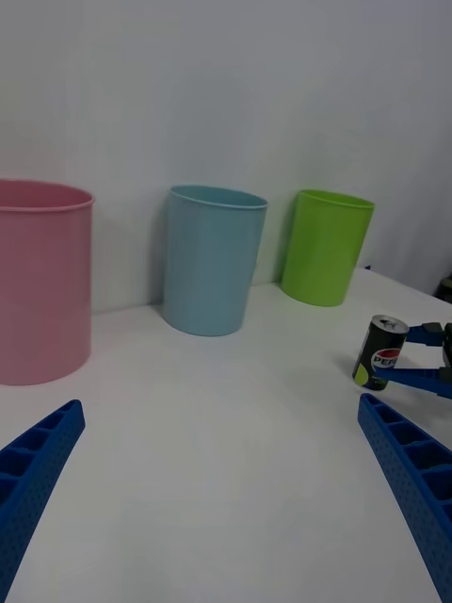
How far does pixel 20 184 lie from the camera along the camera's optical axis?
0.460 m

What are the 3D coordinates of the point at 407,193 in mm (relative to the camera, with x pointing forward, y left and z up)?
(1031, -512, 308)

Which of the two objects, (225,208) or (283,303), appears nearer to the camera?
(225,208)

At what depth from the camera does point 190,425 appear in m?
0.418

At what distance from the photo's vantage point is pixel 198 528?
1.022 feet

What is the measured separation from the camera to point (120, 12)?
0.452 m

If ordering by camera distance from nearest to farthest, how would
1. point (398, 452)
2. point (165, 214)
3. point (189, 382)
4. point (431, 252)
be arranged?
point (398, 452)
point (189, 382)
point (165, 214)
point (431, 252)

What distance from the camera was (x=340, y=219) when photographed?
26.81 inches

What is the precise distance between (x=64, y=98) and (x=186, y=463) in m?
0.458

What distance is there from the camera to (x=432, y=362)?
0.605 metres

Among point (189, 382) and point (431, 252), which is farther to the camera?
point (431, 252)

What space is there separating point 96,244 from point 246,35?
388 mm

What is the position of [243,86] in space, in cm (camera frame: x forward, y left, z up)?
(59.0, -3.0, 34.9)

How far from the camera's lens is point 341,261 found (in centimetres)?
71.8

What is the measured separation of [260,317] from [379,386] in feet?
0.811

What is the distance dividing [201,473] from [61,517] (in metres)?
0.128

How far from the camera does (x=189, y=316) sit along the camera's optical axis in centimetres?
58.5

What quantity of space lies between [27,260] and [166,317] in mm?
275

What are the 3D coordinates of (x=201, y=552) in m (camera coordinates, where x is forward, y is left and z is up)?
(0.295, 0.019, -0.200)

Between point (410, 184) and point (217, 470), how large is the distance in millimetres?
968

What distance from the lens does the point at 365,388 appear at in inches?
20.49

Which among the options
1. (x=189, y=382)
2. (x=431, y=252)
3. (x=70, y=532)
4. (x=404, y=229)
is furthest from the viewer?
(x=431, y=252)

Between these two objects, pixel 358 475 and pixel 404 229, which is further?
pixel 404 229
